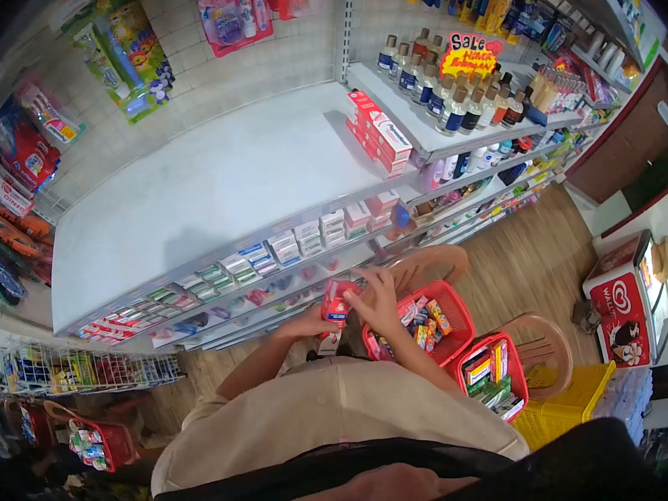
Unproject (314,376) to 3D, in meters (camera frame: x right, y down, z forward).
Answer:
(-0.026, 0.167, 0.313)

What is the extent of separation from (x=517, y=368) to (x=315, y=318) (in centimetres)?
87.6

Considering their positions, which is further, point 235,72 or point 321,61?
point 321,61

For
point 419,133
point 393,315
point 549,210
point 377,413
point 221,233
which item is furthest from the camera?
point 549,210

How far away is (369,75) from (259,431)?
2.187ft

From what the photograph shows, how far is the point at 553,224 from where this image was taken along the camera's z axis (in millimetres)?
1673

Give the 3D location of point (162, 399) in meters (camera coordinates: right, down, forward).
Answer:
(-1.134, 0.984, 1.198)

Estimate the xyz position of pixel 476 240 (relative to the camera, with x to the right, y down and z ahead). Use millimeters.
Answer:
(1015, -71, 1640)

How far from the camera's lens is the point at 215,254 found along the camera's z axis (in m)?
0.374

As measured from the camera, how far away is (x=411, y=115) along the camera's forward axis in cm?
43.6

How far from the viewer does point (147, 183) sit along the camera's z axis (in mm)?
426

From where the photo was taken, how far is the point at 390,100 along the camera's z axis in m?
0.455

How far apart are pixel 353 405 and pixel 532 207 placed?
7.816 feet

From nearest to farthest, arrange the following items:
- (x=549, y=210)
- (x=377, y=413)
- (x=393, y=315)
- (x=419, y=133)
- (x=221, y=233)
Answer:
(x=377, y=413)
(x=221, y=233)
(x=419, y=133)
(x=393, y=315)
(x=549, y=210)

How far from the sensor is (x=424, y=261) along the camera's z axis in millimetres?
798

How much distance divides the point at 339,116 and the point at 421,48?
0.318 m

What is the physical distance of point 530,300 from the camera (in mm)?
1433

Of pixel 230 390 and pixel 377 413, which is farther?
pixel 230 390

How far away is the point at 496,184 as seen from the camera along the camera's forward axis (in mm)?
889

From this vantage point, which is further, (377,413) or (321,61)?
(321,61)

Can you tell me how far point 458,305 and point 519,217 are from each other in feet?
4.651

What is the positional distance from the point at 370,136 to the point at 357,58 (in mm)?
335

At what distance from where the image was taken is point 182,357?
51.48 inches
